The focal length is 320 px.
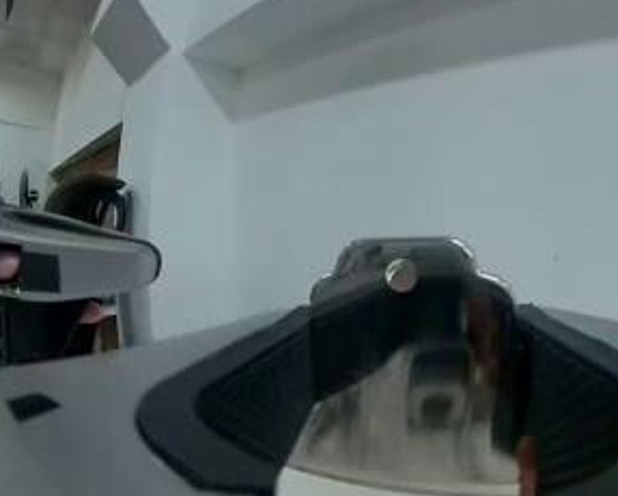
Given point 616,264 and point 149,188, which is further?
point 149,188

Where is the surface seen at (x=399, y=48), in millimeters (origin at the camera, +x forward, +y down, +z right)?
(479, -344, 144)

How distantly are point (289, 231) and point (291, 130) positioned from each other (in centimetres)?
21.8

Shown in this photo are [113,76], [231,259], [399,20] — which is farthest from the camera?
[113,76]

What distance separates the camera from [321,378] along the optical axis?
0.106m

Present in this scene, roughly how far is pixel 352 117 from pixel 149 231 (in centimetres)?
53.9

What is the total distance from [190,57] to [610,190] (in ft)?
3.116

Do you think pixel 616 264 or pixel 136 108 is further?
pixel 136 108

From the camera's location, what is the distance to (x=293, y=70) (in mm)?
679

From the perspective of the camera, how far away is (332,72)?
594 mm

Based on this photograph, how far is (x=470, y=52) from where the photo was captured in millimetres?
390

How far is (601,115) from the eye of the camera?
0.275 meters

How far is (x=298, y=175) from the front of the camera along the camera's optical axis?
683 mm

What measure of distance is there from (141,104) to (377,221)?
77.2 centimetres

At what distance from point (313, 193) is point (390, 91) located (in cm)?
25.3

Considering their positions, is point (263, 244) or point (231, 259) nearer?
point (263, 244)

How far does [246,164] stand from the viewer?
819 millimetres

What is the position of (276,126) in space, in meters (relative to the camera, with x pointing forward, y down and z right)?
(0.728, -0.272, -0.083)

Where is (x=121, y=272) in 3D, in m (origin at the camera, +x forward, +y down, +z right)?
(0.188, 0.018, -0.105)

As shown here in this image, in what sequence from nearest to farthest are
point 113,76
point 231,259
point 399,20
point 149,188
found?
point 399,20, point 149,188, point 231,259, point 113,76

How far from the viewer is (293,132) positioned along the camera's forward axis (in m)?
0.687

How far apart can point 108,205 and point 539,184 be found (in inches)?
37.50

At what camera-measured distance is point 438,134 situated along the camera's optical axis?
1.474 ft
